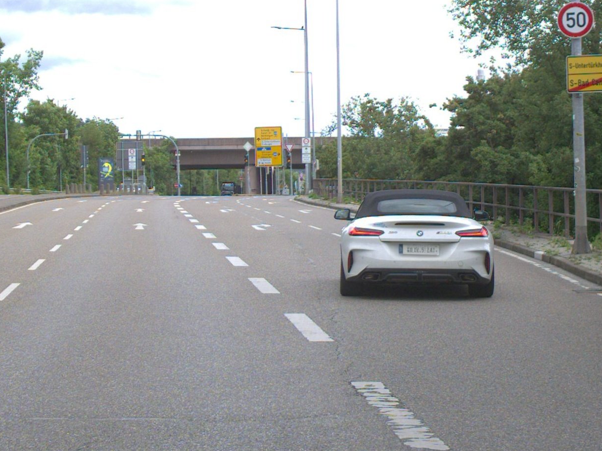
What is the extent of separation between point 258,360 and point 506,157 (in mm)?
39856

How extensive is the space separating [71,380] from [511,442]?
3.72 m

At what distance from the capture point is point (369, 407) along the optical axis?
1114cm

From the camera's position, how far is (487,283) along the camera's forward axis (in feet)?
64.2

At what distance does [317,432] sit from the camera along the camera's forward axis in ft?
32.7

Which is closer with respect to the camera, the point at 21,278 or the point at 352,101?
the point at 21,278

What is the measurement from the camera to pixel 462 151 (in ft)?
181

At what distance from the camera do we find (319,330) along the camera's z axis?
16.4m

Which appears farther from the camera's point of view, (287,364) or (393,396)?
(287,364)

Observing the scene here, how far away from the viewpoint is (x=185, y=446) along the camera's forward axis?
939cm

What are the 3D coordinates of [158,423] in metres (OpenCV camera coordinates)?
(-0.87, 1.20, 10.30)

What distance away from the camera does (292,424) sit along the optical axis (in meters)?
10.4

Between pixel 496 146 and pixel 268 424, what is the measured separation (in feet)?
141

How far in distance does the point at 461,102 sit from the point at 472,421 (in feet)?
146

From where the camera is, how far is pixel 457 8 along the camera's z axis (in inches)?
1575

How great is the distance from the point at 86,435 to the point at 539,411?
3.08 meters

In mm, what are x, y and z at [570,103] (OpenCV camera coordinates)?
(5476, -2455, 34588)

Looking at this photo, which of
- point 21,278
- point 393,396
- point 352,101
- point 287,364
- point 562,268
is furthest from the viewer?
point 352,101

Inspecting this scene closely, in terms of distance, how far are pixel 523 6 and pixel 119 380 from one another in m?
28.0

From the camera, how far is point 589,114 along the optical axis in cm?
3452

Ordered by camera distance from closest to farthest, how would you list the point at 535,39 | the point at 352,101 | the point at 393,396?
1. the point at 393,396
2. the point at 535,39
3. the point at 352,101

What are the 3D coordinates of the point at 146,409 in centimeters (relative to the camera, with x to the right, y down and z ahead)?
(-99, 117, 1084)

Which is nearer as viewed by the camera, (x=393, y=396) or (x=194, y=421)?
(x=194, y=421)
